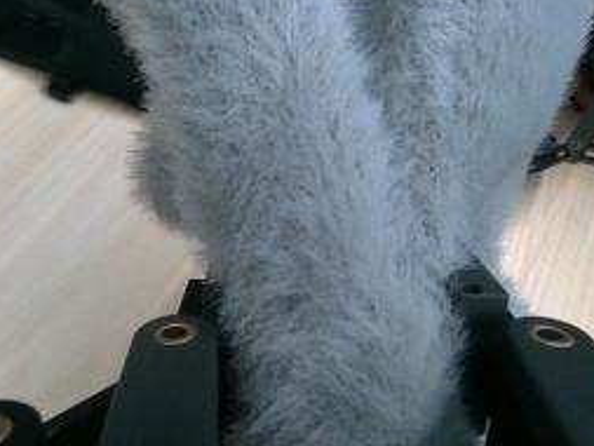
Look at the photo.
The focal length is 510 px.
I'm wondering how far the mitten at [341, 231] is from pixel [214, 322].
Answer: 25 mm
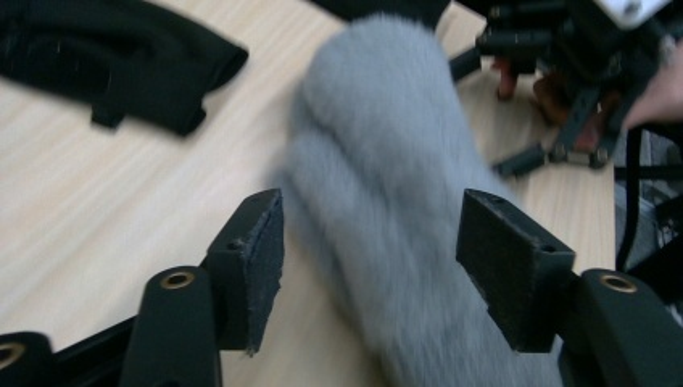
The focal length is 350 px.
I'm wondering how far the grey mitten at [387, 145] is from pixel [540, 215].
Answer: 148 mm
